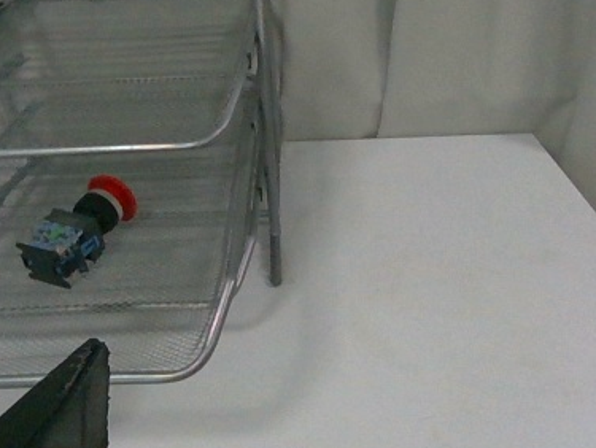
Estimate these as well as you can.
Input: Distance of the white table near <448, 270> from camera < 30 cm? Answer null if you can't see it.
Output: no
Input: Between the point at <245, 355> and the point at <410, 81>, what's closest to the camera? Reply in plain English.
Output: Of the point at <245, 355> and the point at <410, 81>, the shallower in depth is the point at <245, 355>.
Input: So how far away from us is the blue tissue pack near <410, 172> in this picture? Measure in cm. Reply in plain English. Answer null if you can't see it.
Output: null
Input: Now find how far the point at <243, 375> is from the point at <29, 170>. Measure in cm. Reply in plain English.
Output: The point at <243, 375> lies at a distance from the point at <29, 170> of about 39.6 cm.
